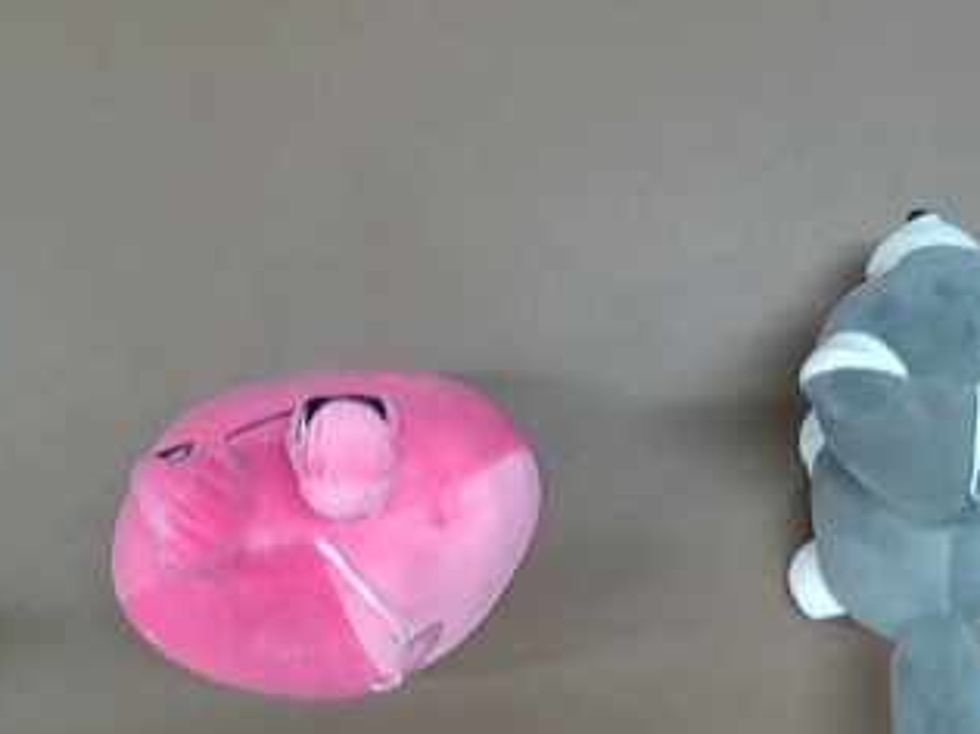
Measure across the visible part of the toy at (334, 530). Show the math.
Real span ≈ 16.9 cm
Endpoints: (128, 496), (518, 561)
Apparent span = √((518 - 128)² + (561 - 496)²) = 395 px
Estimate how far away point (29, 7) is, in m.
0.611
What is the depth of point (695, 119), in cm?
61.3
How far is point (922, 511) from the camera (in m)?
0.506
